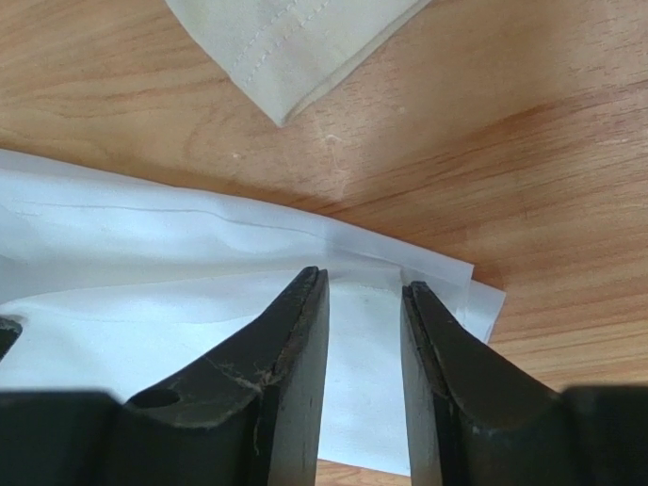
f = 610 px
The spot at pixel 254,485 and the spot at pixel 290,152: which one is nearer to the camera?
The spot at pixel 254,485, I think.
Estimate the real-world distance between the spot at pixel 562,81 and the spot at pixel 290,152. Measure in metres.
It comes to 0.065 meters.
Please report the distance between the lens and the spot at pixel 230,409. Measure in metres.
About 0.070 meters.
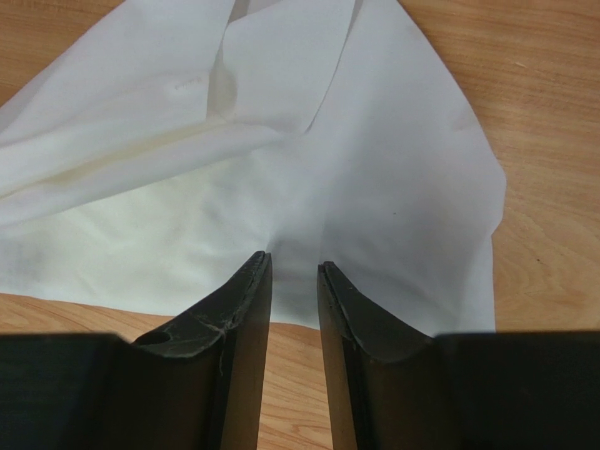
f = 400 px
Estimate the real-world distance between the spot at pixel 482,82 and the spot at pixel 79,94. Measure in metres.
It comes to 0.131 meters.
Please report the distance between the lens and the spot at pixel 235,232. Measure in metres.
About 0.153 meters.
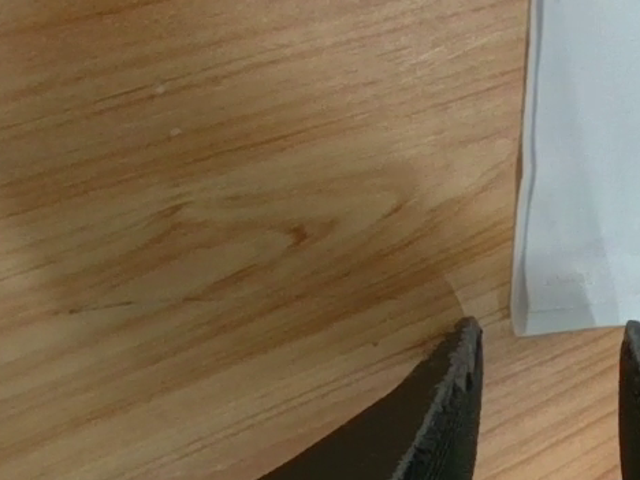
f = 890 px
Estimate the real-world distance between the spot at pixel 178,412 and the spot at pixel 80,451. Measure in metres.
It comes to 0.014 meters.
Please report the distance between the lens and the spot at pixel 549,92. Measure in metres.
About 0.137 meters.
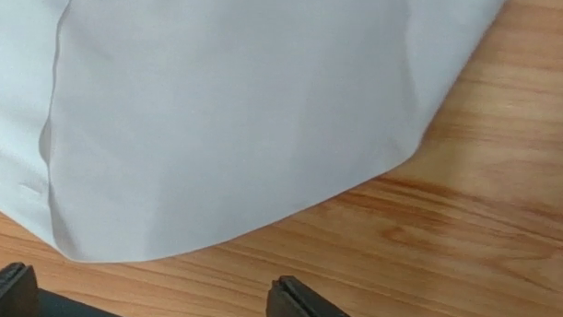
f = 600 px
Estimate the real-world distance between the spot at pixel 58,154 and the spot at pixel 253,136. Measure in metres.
It comes to 0.065 meters.
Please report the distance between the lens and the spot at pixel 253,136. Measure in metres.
About 0.176 meters.
